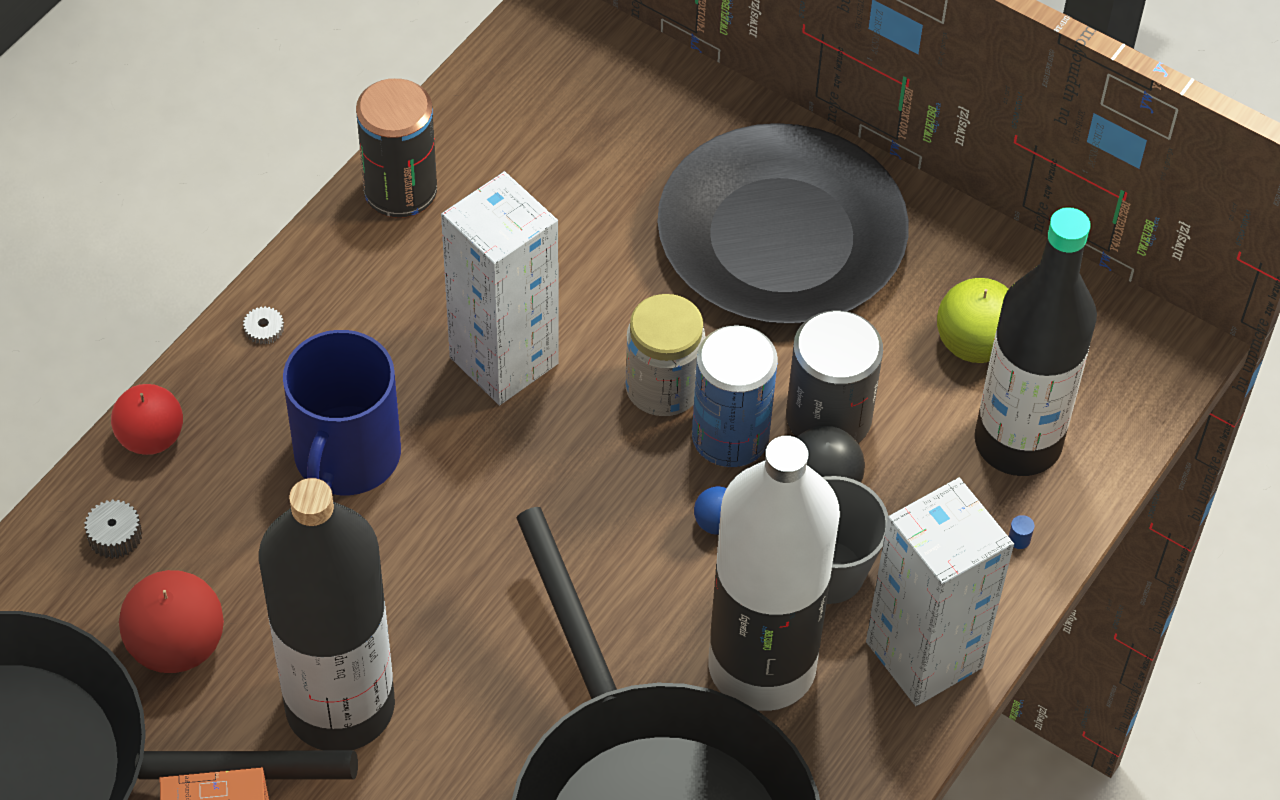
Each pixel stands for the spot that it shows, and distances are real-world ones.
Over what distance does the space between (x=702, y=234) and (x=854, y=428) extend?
256 mm

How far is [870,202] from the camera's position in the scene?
2.56 meters

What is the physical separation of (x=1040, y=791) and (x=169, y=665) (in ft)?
4.10

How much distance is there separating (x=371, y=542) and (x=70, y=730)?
0.35 metres

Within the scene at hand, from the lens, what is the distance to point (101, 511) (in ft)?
7.71

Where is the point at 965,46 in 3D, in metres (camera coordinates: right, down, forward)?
(0.278, -0.302, 2.437)

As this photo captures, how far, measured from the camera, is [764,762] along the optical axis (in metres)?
2.24

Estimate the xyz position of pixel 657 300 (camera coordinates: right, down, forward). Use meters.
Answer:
(0.015, -0.083, 2.388)

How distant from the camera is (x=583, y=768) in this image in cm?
224.8

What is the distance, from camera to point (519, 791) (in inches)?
86.30

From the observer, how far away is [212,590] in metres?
2.27

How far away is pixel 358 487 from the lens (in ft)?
7.82

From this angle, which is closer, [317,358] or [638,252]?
[317,358]

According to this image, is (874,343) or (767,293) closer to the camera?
(874,343)

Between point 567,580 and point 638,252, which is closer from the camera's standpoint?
point 567,580

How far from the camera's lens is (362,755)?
7.397 ft

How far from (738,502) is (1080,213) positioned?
0.36 metres
